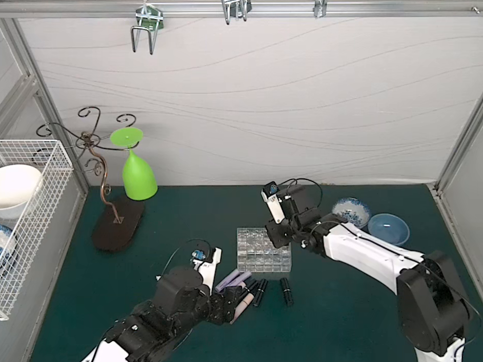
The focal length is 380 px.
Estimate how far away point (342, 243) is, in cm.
66.6
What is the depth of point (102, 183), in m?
0.99
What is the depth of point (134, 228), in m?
1.10
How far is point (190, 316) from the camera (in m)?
0.64
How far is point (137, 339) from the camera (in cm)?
55.2
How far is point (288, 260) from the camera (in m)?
1.02
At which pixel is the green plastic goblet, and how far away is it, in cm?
(140, 183), 94.4 cm
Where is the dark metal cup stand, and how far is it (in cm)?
(115, 230), 110.1 cm
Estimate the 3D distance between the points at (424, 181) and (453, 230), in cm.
19.8
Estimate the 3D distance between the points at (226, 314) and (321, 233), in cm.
23.5
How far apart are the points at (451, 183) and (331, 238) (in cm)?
77.9
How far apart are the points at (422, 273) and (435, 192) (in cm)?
79.9
